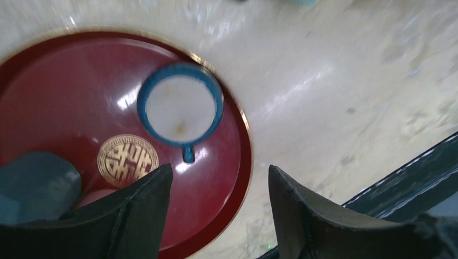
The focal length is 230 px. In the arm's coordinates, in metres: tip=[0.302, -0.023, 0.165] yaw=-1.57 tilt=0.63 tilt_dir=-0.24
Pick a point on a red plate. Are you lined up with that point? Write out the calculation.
Red plate: pixel (72, 79)
Where the gripper would land if lowered vertically: (209, 137)
Offset right in the picture ≈ -0.140 m
Offset up in the picture ≈ 0.053 m
Picture right, in the arm's axes = (cos(yaw), sin(yaw)) = (cos(-1.57), sin(-1.57)) = (0.001, -1.000)
Picture up, in the arm's axes = (-sin(yaw), cos(yaw)) = (1.000, 0.001)
Move = offset right × picture right + offset up × picture up = -0.140 × (0.001, -1.000) + 0.053 × (1.000, 0.001) = (0.053, 0.140) m
New position = tip + move = (0.302, -0.023) + (0.053, 0.140) = (0.355, 0.117) m
Length of the move = √(0.053² + 0.140²) = 0.150 m
Lined up (within 0.02 m)? 0.150 ≥ 0.02, so no
